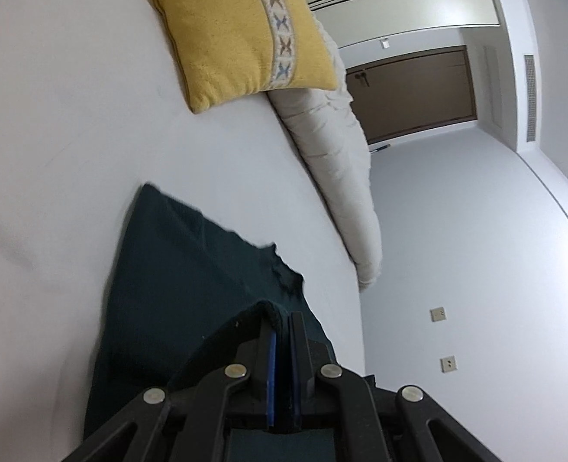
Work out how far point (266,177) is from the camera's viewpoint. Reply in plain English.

Point (266,177) is at a depth of 48.8 cm.

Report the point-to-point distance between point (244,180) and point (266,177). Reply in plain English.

The segment joining point (244,180) and point (266,177) has a length of 8.4 cm.

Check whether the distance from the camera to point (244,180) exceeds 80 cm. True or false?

False.

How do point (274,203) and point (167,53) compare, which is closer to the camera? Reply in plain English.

From the camera's viewpoint, the closer of point (274,203) and point (167,53) is point (167,53).

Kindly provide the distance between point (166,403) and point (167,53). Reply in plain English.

The straight-line distance between point (166,403) and point (167,53) is 40.1 cm.

